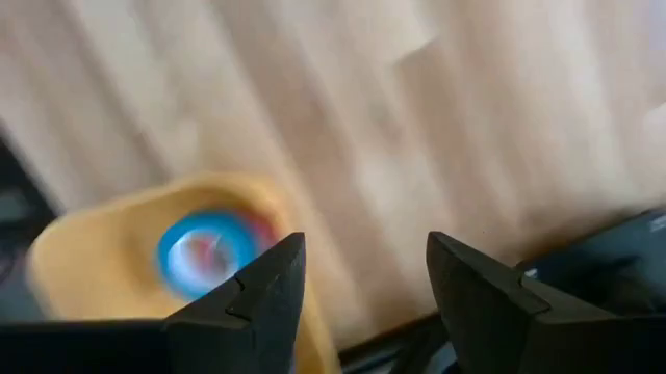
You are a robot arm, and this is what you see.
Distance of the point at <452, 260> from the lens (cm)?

Approximately 8.6 cm

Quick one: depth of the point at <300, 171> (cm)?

Approximately 26.2 cm

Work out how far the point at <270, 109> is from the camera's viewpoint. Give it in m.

Approximately 0.251 m

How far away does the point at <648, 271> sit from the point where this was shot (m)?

Approximately 0.227 m

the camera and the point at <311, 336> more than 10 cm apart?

Yes

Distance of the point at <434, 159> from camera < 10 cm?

No

